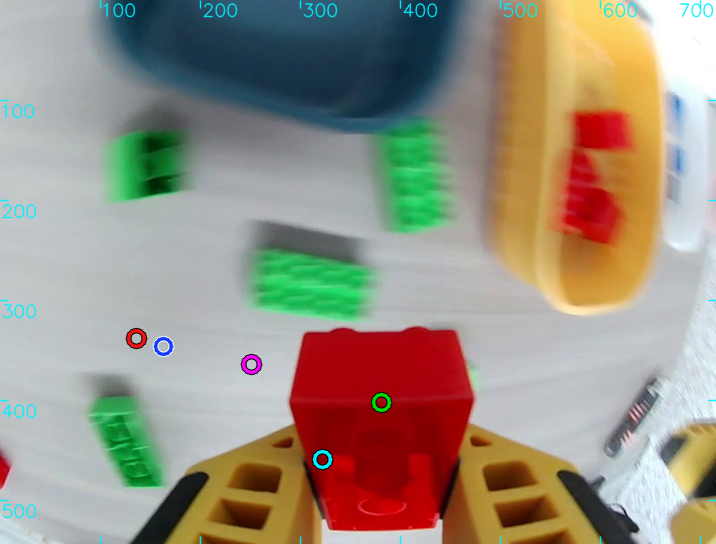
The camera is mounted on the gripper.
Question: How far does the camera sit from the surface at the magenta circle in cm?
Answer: The picture puts the surface at the magenta circle at a depth of 21.0 centimeters.

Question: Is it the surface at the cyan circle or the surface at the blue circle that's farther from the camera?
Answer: Comparing how far the surface at the cyan circle and the surface at the blue circle are from the camera, the farther is the surface at the blue circle.

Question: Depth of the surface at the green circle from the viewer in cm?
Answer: The surface at the green circle sits 6.0 centimeters from the camera.

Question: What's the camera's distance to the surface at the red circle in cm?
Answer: The surface at the red circle is at a depth of 18.0 centimeters.

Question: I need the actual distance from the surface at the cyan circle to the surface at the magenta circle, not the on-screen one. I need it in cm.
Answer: The surface at the cyan circle and the surface at the magenta circle are 15.8 centimeters apart.

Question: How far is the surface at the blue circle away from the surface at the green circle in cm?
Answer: Measured point to point, the surface at the blue circle and the surface at the green circle are 17.7 centimeters apart.

